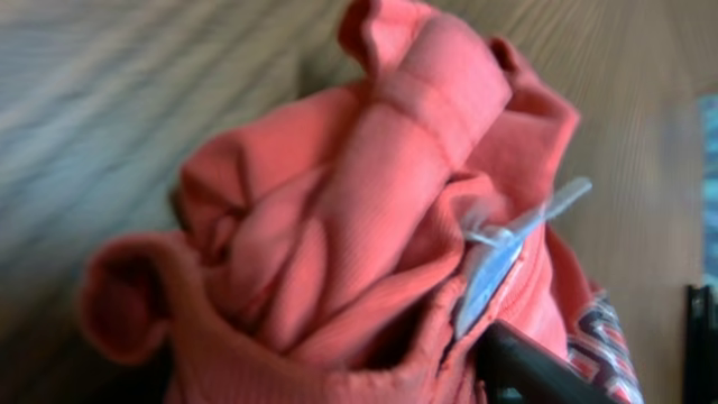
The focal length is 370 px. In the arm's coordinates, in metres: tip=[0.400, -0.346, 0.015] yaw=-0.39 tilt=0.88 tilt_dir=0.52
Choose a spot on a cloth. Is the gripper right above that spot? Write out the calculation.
Cloth: pixel (295, 295)
Spot straight below the gripper: (356, 331)
Error right in the picture ≈ -0.025 m
Error up in the picture ≈ 0.010 m
Picture right, in the arm's axes = (cos(yaw), sin(yaw)) = (cos(-0.39), sin(-0.39)) = (0.925, -0.380)
Picture up, in the arm's axes = (-sin(yaw), cos(yaw)) = (0.380, 0.925)
Move = error right × picture right + error up × picture up = -0.025 × (0.925, -0.380) + 0.010 × (0.380, 0.925) = (-0.019, 0.019) m
Target = tip + move = (0.400, -0.346) + (-0.019, 0.019) = (0.381, -0.327) m
Length of the move = √((-0.019)² + 0.019²) = 0.027 m
Lined up (within 0.02 m)? 0.027 ≥ 0.02, so no
